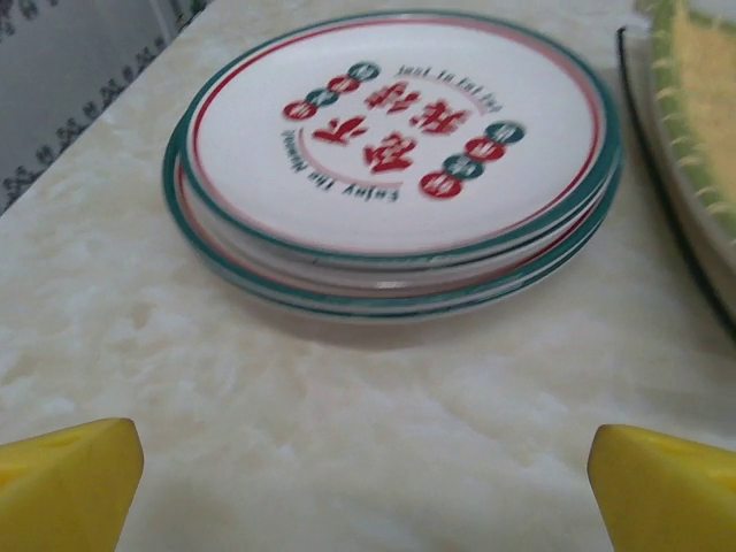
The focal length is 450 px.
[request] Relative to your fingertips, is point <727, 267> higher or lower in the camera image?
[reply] higher
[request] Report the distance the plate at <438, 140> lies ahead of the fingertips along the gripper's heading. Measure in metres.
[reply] 0.132 m
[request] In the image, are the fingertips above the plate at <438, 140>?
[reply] no
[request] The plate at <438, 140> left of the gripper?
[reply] no
